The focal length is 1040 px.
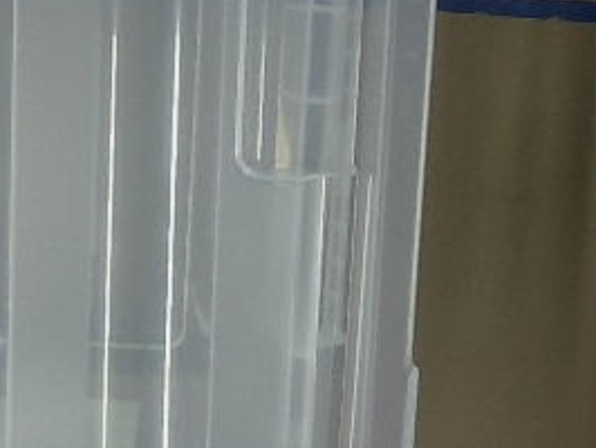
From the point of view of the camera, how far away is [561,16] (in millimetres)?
486

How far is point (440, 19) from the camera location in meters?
0.483

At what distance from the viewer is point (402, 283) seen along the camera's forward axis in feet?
1.074

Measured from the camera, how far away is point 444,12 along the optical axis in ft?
1.583

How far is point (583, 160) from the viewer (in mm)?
503

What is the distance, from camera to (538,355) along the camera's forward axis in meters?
0.525

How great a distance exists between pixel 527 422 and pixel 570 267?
80 millimetres

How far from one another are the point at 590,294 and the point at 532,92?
0.103 m

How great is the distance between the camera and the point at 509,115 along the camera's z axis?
49.6cm

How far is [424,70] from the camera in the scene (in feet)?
1.029

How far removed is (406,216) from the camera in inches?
12.70

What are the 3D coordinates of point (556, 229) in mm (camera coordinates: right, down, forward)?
(123, 2, 511)

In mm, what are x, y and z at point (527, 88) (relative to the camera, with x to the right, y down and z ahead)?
(108, -64, 493)

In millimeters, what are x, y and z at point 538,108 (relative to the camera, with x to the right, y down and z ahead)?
(113, -55, 496)
